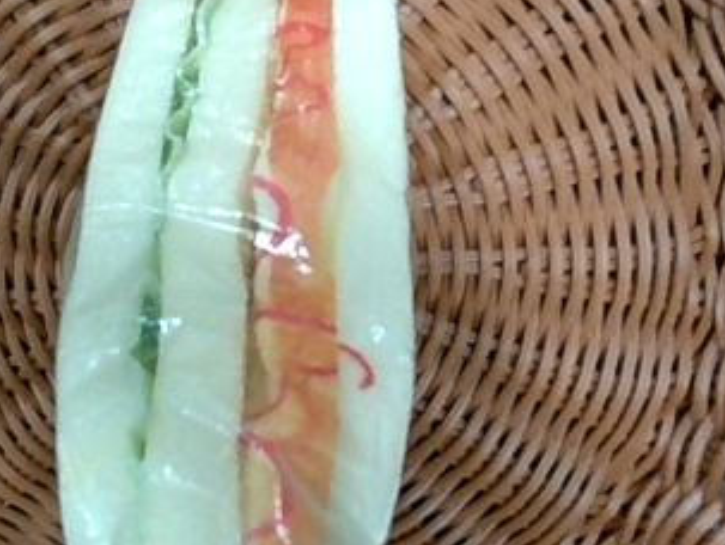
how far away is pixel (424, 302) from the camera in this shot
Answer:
approximately 0.206 m
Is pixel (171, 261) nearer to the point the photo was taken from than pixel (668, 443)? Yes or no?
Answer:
yes
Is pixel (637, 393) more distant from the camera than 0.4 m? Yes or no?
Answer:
no
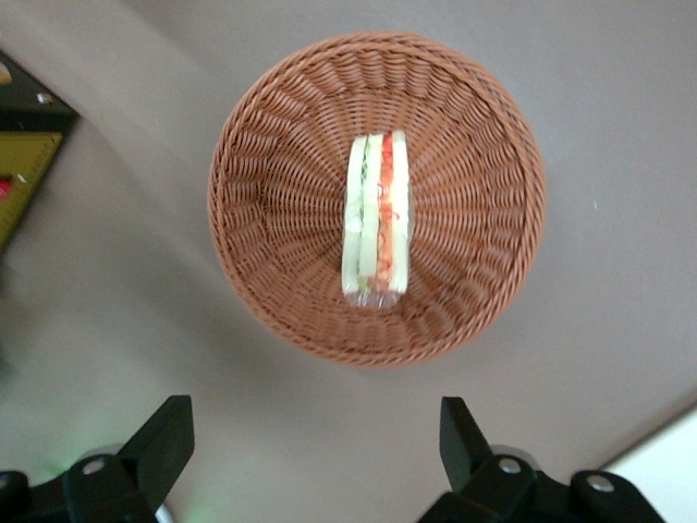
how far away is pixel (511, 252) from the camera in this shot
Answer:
approximately 0.371 m
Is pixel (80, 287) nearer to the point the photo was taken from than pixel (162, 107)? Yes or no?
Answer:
no
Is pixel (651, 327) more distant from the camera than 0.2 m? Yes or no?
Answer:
yes
